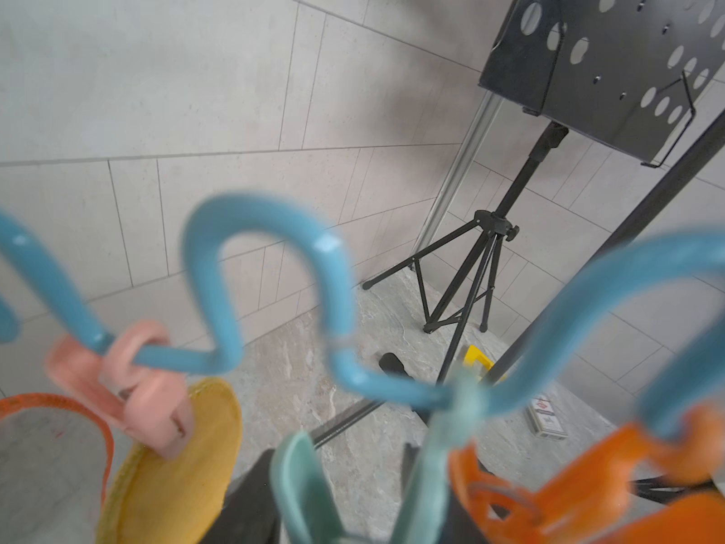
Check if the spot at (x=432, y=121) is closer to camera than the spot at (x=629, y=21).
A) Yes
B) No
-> B
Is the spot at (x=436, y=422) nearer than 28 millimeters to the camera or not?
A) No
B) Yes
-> A
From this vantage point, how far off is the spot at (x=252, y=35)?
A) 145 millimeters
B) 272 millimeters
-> B
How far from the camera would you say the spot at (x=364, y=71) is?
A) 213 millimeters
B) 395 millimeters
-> B
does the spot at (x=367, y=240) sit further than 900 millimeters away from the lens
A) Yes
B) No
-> B
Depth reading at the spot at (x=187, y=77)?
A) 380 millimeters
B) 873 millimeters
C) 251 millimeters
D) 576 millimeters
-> C
